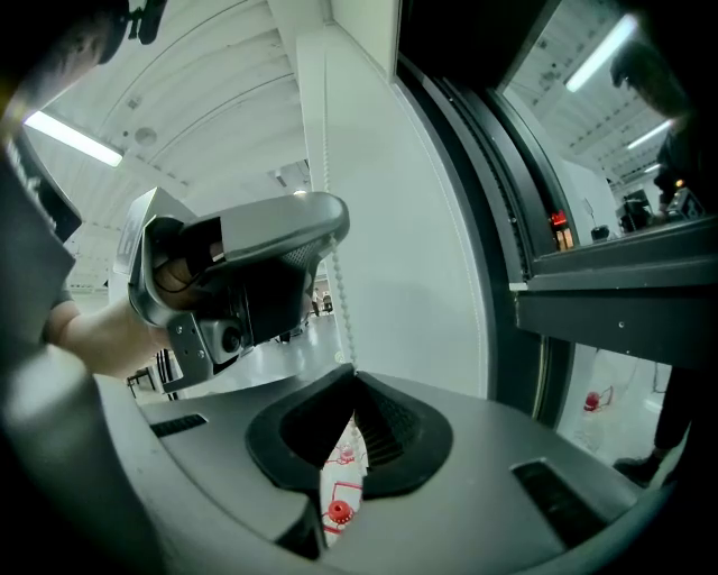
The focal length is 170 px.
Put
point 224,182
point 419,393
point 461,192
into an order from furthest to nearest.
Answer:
point 224,182 → point 461,192 → point 419,393

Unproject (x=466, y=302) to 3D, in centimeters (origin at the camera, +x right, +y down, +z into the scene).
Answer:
(17.2, 2.4, 23.5)

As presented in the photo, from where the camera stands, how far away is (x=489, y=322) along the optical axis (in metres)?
0.224

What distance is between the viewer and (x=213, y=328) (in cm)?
9.1

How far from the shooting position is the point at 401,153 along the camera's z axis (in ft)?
0.882

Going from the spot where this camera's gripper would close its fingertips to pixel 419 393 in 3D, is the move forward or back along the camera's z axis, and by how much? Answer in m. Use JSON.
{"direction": "back", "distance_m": 0.035}

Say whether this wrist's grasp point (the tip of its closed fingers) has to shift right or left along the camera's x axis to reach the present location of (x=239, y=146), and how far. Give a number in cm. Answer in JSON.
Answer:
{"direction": "left", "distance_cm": 117.3}

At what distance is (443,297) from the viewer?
9.54 inches

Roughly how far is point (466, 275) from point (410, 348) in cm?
14.6

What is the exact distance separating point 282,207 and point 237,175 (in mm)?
2192

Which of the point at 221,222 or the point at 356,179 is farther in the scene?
the point at 356,179

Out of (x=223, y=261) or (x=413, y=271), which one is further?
(x=413, y=271)

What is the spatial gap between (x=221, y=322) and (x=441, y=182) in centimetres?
36.5

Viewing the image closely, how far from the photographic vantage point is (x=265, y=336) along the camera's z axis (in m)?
0.122

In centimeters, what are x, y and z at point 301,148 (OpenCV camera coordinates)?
(-54.2, -139.3, 138.4)

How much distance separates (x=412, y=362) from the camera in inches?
9.19

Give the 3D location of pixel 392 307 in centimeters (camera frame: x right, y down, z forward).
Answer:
(5.5, 3.0, 25.0)

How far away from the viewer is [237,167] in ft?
4.567

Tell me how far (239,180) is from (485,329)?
230.5 cm

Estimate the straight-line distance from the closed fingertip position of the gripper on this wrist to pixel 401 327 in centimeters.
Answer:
15.7

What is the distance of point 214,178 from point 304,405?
95.75 inches

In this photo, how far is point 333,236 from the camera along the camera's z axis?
0.105 meters

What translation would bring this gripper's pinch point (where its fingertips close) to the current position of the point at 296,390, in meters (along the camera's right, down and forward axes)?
(-0.021, -0.004, -0.035)

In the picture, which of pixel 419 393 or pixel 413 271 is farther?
pixel 413 271

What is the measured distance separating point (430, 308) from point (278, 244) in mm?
227

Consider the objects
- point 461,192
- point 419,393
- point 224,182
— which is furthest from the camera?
point 224,182

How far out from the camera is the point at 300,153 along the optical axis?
1.408 m
